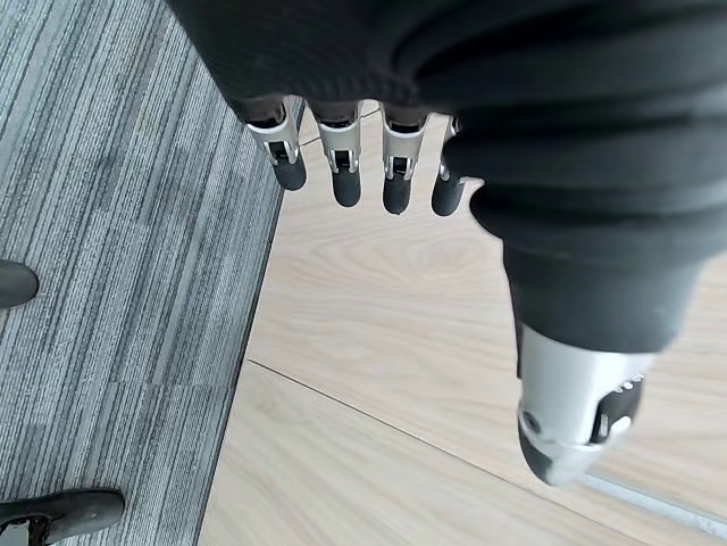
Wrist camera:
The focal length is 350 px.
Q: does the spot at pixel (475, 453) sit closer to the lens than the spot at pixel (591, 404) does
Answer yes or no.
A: No
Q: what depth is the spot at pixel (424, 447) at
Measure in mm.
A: ~350 millimetres
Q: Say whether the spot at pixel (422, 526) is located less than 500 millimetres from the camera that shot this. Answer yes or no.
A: Yes
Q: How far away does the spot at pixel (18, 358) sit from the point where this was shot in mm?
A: ~494 millimetres
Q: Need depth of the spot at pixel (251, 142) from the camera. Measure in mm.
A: ~699 millimetres
